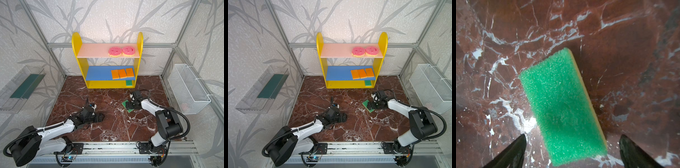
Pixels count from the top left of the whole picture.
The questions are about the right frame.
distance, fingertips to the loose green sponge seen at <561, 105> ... 3.4 centimeters
